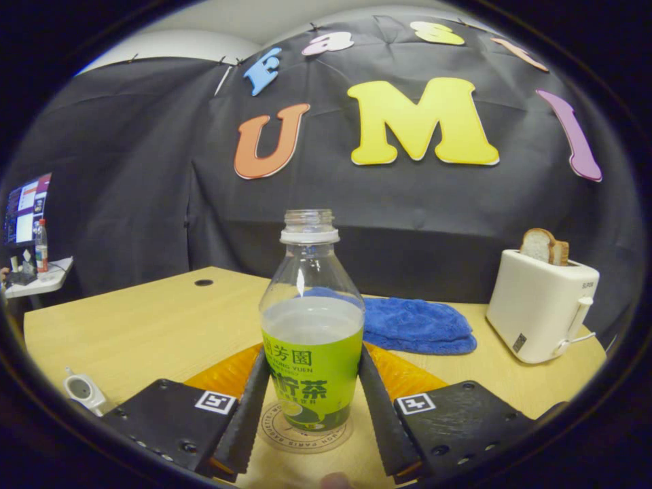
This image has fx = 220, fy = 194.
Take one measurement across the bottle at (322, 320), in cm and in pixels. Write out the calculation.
Physical size ≈ 4.7 cm
Opposite edges: (261, 320), (363, 320)
Size in pixels = 363 - 261 = 102 px
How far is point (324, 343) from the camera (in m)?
0.086
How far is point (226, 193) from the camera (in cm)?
65.2
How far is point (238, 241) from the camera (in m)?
0.633
